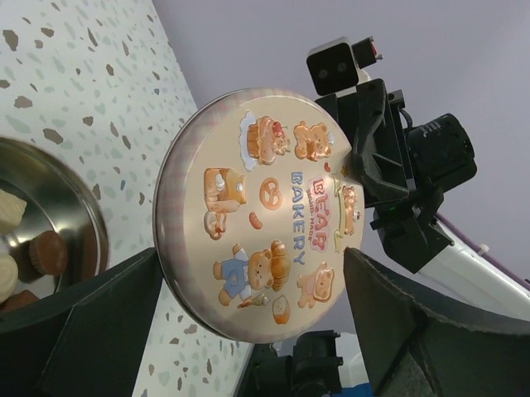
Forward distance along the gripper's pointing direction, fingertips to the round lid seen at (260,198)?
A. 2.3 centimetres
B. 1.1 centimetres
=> A. 2.3 centimetres
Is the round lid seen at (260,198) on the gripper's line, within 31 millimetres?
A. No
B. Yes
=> B. Yes
